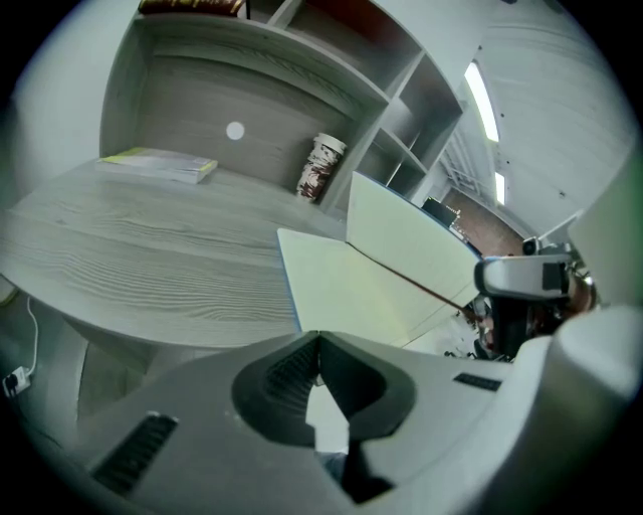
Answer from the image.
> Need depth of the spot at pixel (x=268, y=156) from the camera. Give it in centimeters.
around 37.6 centimeters
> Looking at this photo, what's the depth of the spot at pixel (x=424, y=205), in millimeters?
around 2193 millimeters
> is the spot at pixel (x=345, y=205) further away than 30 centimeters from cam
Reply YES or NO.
YES
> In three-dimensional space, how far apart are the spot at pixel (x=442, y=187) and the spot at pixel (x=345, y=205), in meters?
around 5.271 meters
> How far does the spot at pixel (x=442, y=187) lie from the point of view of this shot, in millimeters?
around 3718 millimeters
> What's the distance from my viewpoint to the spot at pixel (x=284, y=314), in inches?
around 5.2 inches
